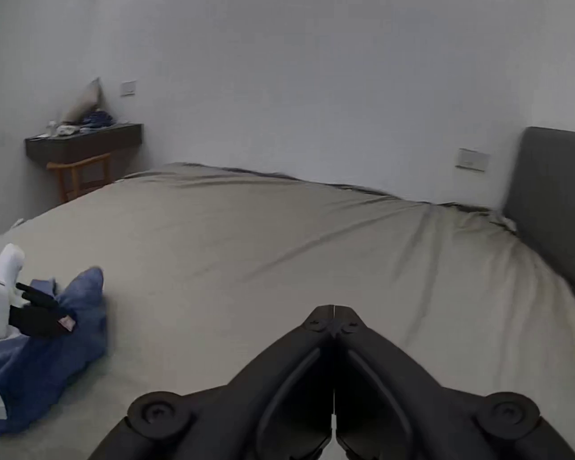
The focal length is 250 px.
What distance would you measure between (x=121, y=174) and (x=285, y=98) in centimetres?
142.3

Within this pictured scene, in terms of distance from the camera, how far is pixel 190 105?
1340mm

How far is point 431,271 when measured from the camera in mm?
614

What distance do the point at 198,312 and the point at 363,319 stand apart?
1.075 feet

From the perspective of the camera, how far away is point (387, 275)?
609 mm

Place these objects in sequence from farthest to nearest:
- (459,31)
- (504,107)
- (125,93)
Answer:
(125,93)
(504,107)
(459,31)

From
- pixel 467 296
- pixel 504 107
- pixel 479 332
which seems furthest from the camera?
pixel 504 107

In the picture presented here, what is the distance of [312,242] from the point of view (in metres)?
0.747

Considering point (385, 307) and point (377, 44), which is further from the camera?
point (377, 44)

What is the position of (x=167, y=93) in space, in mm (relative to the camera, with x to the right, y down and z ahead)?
(-792, -822, 1352)

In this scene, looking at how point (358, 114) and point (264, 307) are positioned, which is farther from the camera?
point (358, 114)

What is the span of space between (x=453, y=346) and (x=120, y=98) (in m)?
2.248

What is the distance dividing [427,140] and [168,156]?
154.3 centimetres

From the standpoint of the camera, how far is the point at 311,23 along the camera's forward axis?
37.65 inches

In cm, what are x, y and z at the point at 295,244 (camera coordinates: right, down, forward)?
(2.2, 4.3, 73.3)

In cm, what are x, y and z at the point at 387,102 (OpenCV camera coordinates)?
(45.5, -59.9, 101.9)

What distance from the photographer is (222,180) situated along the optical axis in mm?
1234

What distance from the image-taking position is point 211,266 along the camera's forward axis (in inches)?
24.35

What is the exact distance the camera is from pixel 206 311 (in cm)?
48.3

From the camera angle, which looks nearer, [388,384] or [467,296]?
[388,384]

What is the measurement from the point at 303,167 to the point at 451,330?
1.051 meters

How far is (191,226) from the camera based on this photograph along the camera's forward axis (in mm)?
792

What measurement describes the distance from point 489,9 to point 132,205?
1849mm
